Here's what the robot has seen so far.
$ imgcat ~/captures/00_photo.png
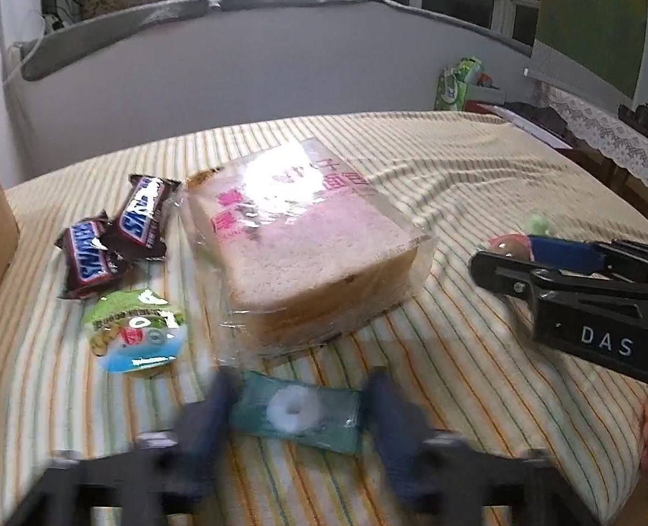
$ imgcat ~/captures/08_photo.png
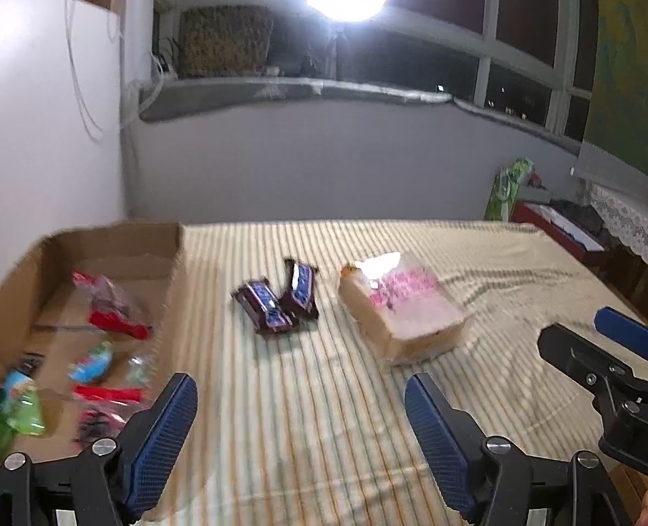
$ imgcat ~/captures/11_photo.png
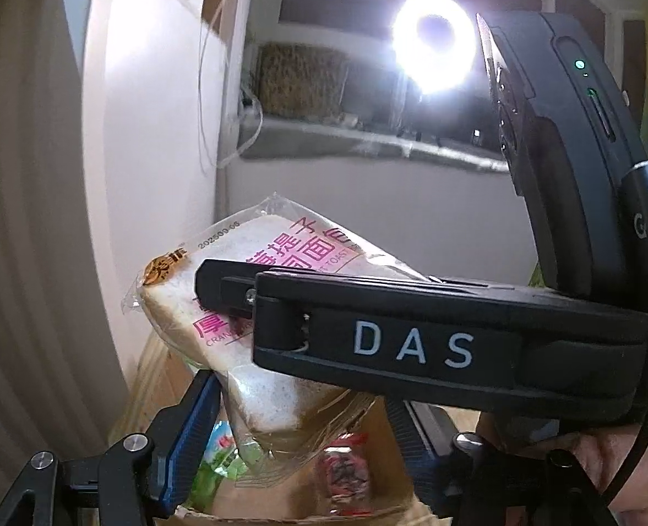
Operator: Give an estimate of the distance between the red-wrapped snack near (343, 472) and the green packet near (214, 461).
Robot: It comes to 9.3 cm.
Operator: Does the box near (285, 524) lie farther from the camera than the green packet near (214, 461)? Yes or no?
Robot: No.
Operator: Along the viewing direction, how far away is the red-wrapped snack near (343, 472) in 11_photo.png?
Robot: Roughly 19.6 cm from the viewpoint.
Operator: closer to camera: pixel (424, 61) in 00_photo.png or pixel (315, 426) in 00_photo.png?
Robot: Pretty sure it's pixel (315, 426) in 00_photo.png.
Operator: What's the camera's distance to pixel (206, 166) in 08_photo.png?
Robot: I'd estimate 77.1 cm.
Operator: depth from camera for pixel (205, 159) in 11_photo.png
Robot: Estimated at 60.9 cm.
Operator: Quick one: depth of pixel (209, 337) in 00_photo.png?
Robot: Depth: 13.0 cm.
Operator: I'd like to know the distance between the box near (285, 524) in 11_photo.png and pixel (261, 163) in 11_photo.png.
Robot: I'd say 77.8 cm.
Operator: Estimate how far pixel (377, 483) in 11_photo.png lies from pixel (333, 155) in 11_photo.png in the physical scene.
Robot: I'd say 75.2 cm.
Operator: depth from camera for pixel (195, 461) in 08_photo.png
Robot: The camera is 16.6 cm from pixel (195, 461) in 08_photo.png.
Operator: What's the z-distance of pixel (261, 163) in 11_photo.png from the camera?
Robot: 80.7 cm from the camera.
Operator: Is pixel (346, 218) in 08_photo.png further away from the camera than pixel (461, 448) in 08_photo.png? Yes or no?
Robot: Yes.
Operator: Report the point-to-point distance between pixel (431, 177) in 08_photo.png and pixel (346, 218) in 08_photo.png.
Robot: Roughly 28.4 cm in a straight line.
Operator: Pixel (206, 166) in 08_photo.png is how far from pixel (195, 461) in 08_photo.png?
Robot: 73.2 cm
